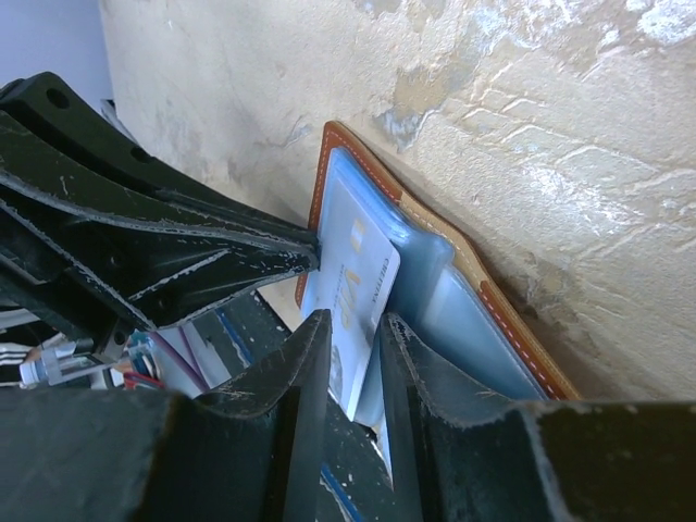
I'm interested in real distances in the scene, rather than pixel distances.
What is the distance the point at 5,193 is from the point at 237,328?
21.6 centimetres

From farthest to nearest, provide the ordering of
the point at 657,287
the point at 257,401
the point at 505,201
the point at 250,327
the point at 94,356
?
the point at 250,327
the point at 94,356
the point at 505,201
the point at 657,287
the point at 257,401

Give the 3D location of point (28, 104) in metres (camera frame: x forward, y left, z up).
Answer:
(0.141, 0.110, 0.054)

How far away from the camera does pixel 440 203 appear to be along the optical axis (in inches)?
5.40

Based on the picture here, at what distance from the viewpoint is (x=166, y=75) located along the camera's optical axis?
34.5cm

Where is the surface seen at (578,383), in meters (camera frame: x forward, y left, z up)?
(0.112, -0.059, -0.031)

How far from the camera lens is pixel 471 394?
0.075 metres

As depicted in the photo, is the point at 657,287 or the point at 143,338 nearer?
the point at 657,287

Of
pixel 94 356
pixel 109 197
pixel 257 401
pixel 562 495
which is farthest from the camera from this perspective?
pixel 94 356

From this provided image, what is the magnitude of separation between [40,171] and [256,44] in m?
0.123

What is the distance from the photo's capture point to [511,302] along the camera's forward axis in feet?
0.406

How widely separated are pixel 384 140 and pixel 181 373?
0.511m

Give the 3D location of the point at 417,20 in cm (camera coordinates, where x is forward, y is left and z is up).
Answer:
(12.8, -1.8, 7.5)

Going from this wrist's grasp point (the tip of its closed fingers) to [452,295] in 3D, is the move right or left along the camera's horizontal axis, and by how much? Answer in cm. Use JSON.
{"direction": "right", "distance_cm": 3.0}

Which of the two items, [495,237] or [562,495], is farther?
[495,237]

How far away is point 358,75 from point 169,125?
27.8 centimetres

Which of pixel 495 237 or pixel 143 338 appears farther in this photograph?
pixel 143 338

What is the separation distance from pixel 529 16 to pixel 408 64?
4.2 cm

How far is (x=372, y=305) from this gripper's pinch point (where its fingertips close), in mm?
9

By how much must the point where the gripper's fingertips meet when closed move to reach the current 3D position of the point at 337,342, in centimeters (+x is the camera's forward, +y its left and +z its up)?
(3.1, 0.7, -1.3)

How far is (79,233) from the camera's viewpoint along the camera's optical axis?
0.157 meters

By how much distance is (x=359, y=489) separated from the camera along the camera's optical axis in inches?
8.83

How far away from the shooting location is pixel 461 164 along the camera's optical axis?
0.127 metres

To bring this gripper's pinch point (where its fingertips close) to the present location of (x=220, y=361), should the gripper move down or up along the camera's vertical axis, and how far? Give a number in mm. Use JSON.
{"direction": "down", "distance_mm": 68}

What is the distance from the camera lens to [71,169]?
0.142 metres

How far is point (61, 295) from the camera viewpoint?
168mm

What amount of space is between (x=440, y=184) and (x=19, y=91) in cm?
14.4
